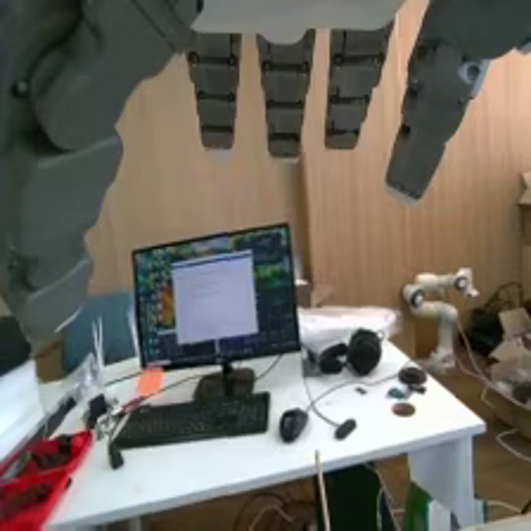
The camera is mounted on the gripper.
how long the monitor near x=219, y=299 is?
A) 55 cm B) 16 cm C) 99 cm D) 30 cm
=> A
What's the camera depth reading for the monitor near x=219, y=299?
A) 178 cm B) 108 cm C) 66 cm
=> B
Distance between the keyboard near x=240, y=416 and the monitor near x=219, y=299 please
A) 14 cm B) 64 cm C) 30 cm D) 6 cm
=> C
